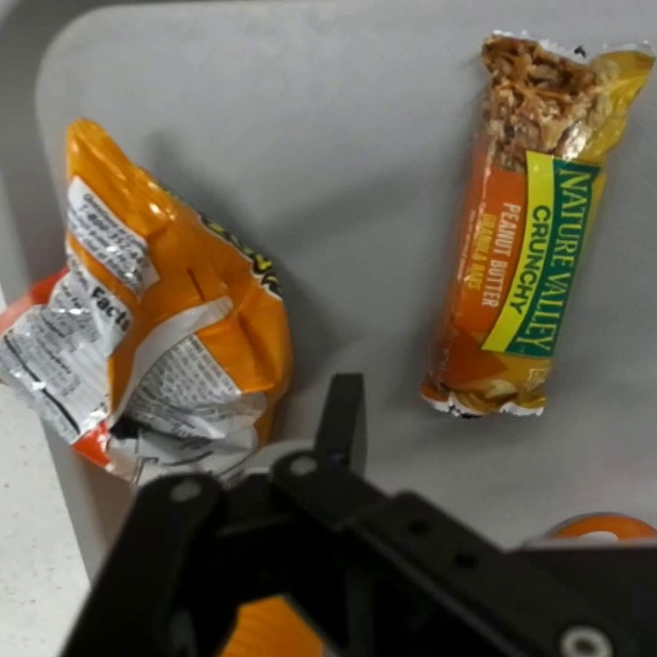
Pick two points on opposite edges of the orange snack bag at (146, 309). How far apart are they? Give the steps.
True span ≈ 8.8 cm
Opposite edges: (50, 430), (215, 223)
Span in pixels = √((215 − 50)² + (430 − 223)²) = 265 px
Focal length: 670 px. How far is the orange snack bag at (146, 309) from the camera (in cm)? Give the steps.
Depth = focal length × true span / span in pixels = 670 × 8.8 / 265 = 22.2 cm
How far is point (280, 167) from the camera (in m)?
0.231
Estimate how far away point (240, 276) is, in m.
0.213
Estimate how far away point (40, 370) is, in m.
0.212
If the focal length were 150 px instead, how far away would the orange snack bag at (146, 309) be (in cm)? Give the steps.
Depth = focal length × true span / span in pixels = 150 × 8.8 / 265 = 5.0 cm
